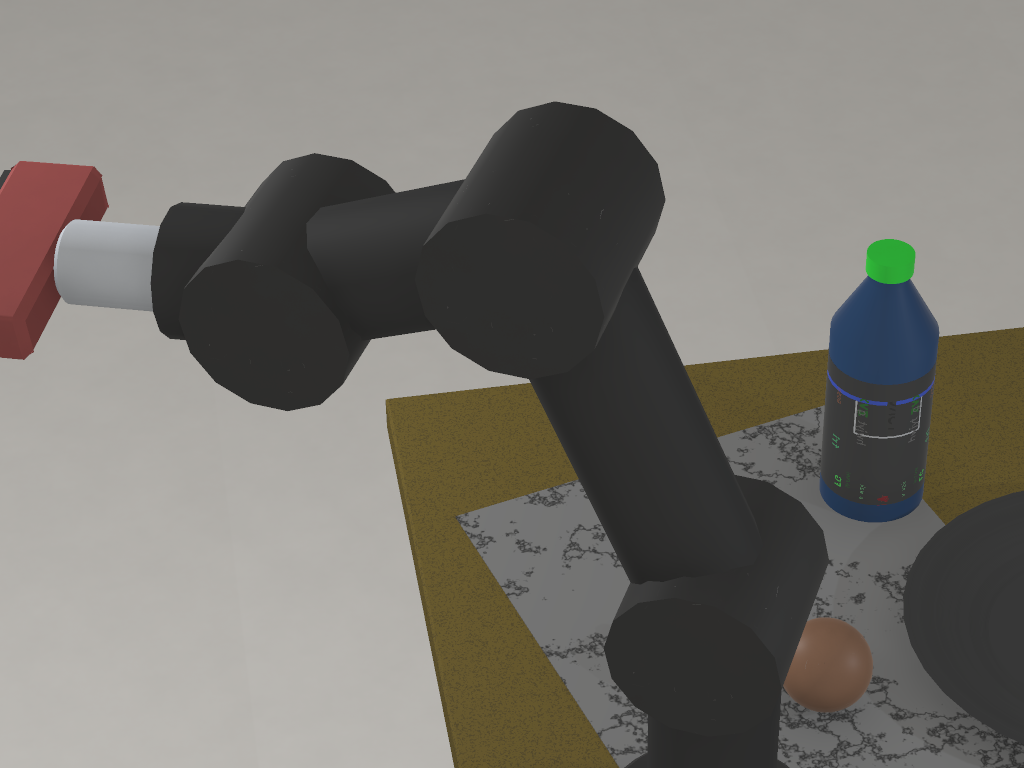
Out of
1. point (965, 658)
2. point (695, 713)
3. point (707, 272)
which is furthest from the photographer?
point (707, 272)

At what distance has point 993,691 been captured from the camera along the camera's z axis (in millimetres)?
1617

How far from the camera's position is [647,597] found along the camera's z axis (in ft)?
4.46

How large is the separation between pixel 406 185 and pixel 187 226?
2352 mm

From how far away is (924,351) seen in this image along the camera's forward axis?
168.1 cm

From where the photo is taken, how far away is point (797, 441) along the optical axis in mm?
1824

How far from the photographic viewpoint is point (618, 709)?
5.335 ft

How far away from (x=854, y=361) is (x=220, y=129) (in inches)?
90.28

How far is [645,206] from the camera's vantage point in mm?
1305

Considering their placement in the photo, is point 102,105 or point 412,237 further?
point 102,105

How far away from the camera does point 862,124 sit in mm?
3841

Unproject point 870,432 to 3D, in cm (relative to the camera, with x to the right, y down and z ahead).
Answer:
(22.8, 3.1, 171.2)

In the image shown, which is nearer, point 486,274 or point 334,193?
point 486,274

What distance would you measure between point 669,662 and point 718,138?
250.0 centimetres

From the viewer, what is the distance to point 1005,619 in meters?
1.68

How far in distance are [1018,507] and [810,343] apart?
170.4cm

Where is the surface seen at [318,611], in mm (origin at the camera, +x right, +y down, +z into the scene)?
(-220, 259, 3057)
